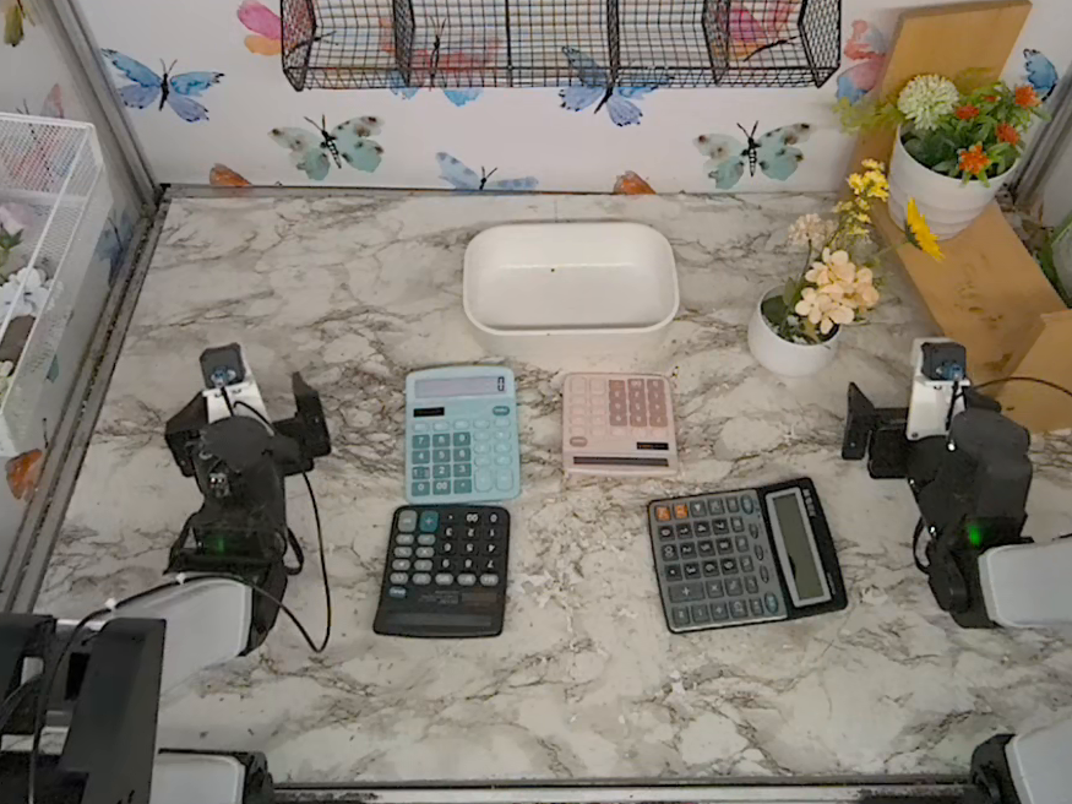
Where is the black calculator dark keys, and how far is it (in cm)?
(441, 570), 88.4 cm
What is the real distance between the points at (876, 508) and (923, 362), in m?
0.20
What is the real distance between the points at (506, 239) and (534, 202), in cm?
14.1
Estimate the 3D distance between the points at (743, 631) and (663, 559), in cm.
9.8
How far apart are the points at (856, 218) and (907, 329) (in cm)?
23.4
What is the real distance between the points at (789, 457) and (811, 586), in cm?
15.3
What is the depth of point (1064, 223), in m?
1.19
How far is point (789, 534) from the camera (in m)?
0.90
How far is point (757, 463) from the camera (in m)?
0.98
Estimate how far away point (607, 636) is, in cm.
86.8
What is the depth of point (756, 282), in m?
1.14
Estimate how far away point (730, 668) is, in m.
0.85
